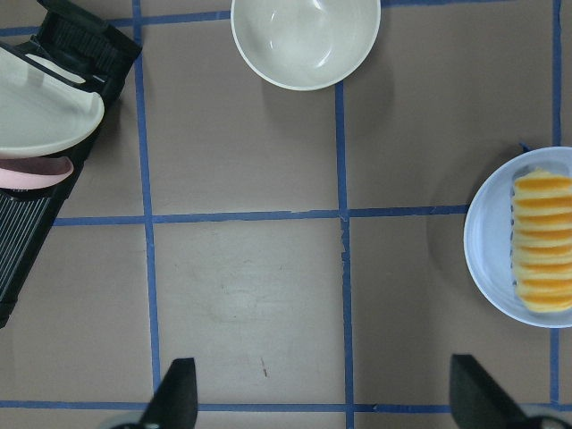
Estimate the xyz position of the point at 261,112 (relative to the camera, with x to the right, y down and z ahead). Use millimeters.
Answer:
(-32, -124, 495)

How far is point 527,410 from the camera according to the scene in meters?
0.49

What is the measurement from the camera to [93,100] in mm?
483

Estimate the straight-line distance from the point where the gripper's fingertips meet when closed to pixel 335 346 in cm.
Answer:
36.2

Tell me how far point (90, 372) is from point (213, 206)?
268 millimetres

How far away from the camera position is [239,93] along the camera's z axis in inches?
19.53

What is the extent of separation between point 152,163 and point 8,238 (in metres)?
0.20

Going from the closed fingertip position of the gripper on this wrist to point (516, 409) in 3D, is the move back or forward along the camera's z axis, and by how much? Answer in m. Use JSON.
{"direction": "back", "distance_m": 0.049}

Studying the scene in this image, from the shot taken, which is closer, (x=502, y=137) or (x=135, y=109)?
(x=502, y=137)

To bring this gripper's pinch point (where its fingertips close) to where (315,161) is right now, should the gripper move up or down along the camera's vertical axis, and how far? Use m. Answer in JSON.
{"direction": "up", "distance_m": 0.123}

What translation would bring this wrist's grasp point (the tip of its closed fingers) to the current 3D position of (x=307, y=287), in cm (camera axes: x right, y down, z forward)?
(1.0, 2.9, 34.3)

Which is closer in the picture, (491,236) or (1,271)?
(491,236)

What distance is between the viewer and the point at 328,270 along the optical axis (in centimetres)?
50.0

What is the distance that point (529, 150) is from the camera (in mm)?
474

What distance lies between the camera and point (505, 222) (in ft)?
1.57

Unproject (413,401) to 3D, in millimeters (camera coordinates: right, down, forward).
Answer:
(151, 225, 502)

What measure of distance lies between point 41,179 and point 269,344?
1.023 feet

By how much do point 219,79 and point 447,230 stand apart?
1.063ft

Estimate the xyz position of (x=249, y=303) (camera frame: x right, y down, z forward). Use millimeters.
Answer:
(-47, 107, 510)

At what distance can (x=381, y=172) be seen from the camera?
0.49 meters

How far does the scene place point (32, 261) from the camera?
525 millimetres

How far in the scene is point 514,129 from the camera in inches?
18.68

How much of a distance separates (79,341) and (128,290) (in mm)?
94

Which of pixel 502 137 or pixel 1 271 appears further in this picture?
pixel 1 271

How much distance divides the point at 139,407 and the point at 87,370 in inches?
3.25
